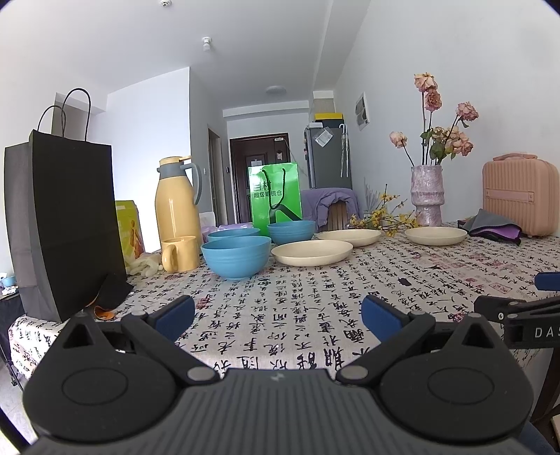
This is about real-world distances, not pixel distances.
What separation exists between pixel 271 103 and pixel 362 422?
5090mm

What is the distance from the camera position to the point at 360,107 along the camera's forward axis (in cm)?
245.6

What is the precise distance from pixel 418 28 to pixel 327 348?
173.1 cm

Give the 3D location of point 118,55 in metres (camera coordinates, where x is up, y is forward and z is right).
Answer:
(2.010, 2.025, -1.815)

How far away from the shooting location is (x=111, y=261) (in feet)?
1.61

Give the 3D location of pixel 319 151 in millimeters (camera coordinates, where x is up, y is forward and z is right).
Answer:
(1089, 3345, 535)

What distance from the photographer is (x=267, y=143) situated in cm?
500.5

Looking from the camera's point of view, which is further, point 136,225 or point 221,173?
point 221,173

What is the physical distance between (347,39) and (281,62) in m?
1.02

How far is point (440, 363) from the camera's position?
0.06 metres

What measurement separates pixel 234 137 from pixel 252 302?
5.04 m

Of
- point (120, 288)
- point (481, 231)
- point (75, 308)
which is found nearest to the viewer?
point (75, 308)

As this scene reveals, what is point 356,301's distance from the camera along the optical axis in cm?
36.4

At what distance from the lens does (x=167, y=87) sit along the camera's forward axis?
9.129 feet

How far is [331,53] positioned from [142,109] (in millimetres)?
2500

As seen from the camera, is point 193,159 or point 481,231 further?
point 193,159

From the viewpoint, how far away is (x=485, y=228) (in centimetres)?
60.2

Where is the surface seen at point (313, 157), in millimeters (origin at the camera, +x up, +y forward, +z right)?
(1006, 3375, 447)

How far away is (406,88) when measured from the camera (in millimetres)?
1445

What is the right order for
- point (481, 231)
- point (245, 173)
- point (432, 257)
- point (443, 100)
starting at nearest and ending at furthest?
point (432, 257) → point (481, 231) → point (443, 100) → point (245, 173)

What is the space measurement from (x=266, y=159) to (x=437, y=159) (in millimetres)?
4476

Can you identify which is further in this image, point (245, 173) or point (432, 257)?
point (245, 173)

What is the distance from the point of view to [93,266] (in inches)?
16.76
